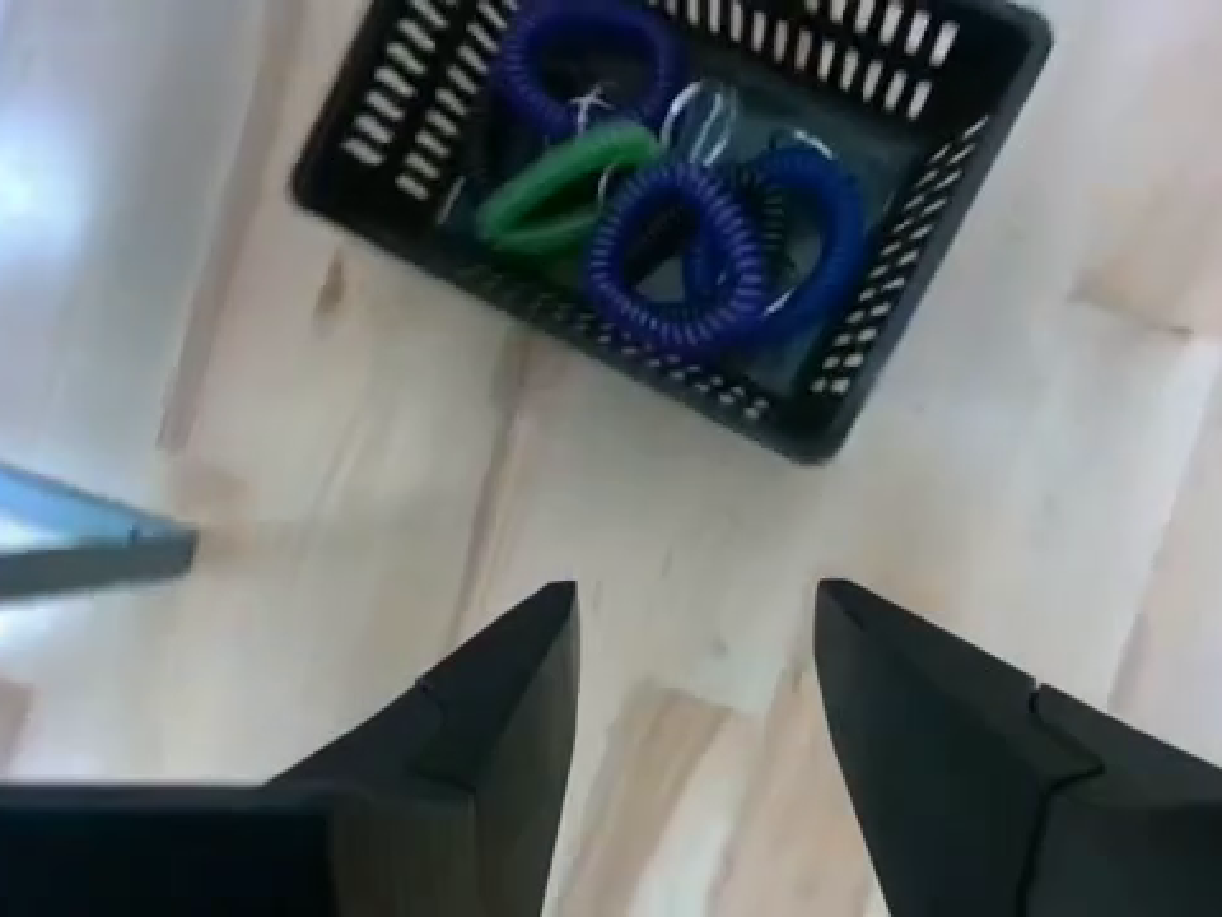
(1) Is the purple coil seen at (688, 329) small enough across to fit a 8.3 cm opening? Write 1 for yes and 0 for no.
Solution: 1
(2) Depth estimate for the black basket seen at (915, 72), please.
Solution: ~21.0 cm
